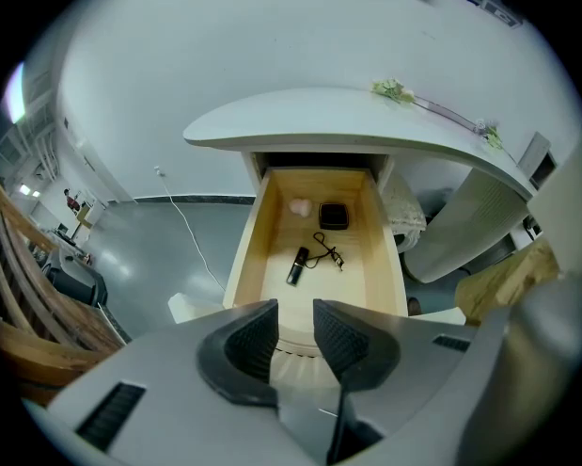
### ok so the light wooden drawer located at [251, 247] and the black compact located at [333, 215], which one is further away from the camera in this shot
black compact

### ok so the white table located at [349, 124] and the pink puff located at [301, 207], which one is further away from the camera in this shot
pink puff

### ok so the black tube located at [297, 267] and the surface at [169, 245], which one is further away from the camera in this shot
surface at [169, 245]

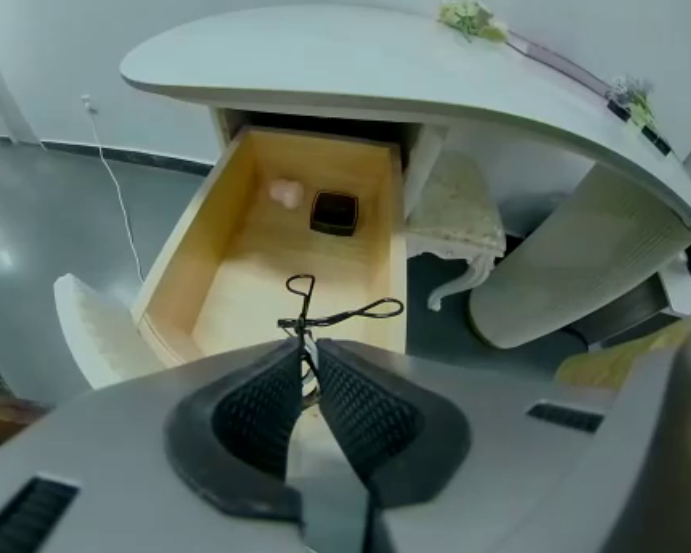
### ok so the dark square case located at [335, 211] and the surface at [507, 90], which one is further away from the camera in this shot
dark square case located at [335, 211]

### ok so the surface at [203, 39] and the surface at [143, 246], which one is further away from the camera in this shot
surface at [143, 246]

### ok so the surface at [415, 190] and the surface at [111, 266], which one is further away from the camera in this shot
surface at [111, 266]

